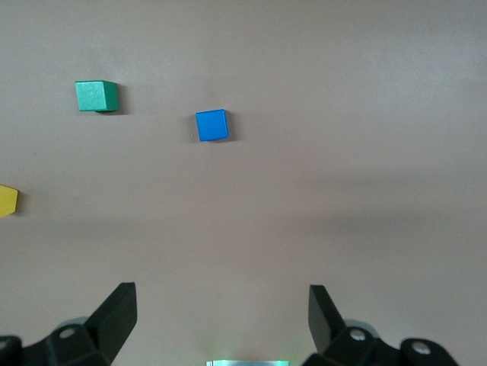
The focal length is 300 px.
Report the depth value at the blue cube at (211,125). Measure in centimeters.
50.5 centimeters or so.
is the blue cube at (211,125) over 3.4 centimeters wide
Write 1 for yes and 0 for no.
1
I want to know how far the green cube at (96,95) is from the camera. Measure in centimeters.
The depth is 49.4 centimeters.
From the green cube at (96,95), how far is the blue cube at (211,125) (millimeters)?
200 millimeters
